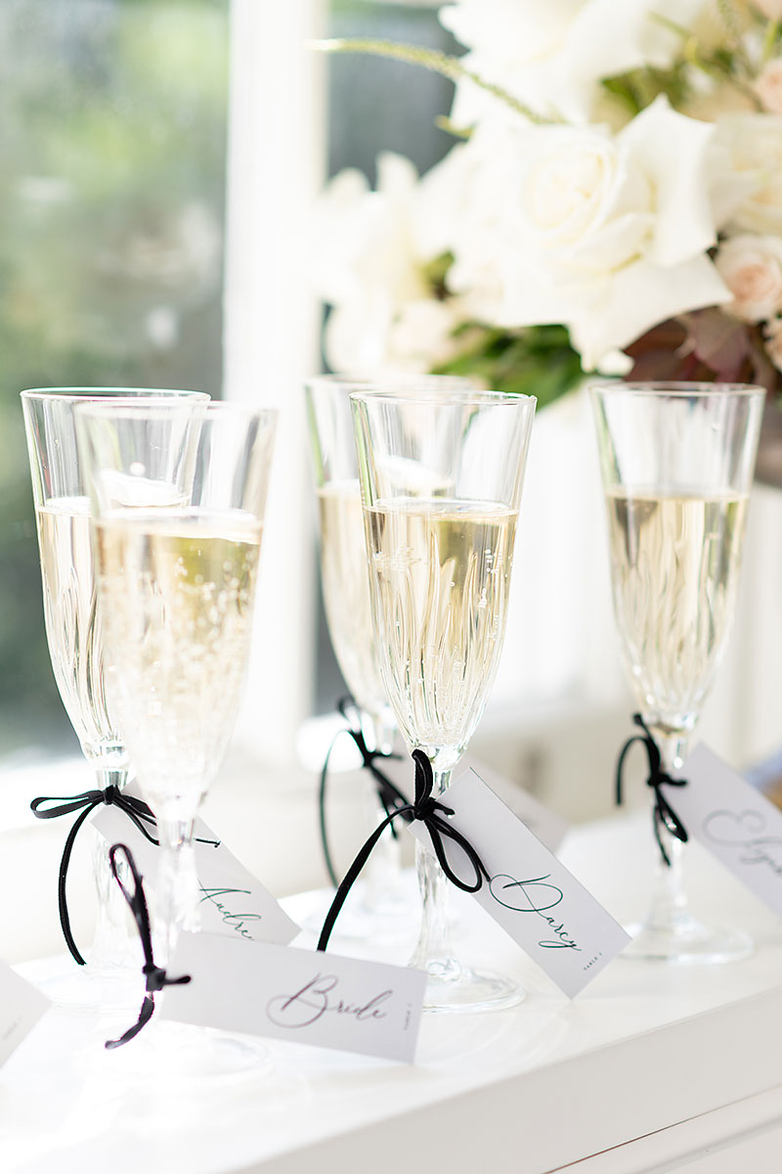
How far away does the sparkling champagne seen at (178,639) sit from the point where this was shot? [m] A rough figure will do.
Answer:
The sparkling champagne seen at (178,639) appears at a camera distance of 0.60 m.
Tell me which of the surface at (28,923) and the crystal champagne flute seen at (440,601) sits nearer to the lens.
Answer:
In the comparison between the surface at (28,923) and the crystal champagne flute seen at (440,601), the closer to the camera is the crystal champagne flute seen at (440,601).
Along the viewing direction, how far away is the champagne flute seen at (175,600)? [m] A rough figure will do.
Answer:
The picture puts the champagne flute seen at (175,600) at a depth of 0.60 m.
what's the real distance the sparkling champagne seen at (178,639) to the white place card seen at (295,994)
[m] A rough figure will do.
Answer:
Going straight from the sparkling champagne seen at (178,639) to the white place card seen at (295,994) covers 0.12 m.
